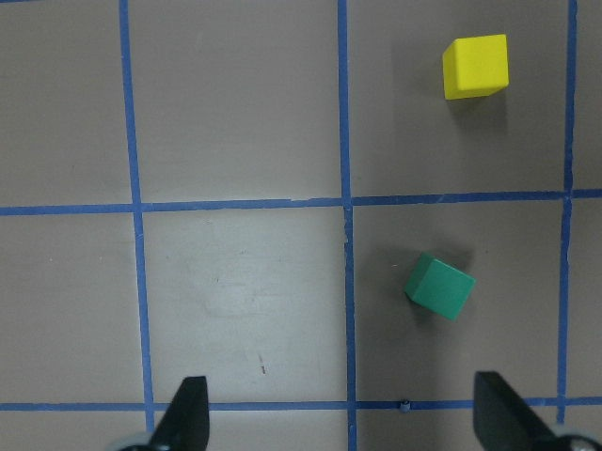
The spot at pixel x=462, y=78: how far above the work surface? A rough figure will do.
50 mm
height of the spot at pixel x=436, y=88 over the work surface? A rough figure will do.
0 mm
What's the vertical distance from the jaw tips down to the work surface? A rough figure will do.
337 mm
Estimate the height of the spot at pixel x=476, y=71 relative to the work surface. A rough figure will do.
50 mm
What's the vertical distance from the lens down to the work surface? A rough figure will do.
491 mm
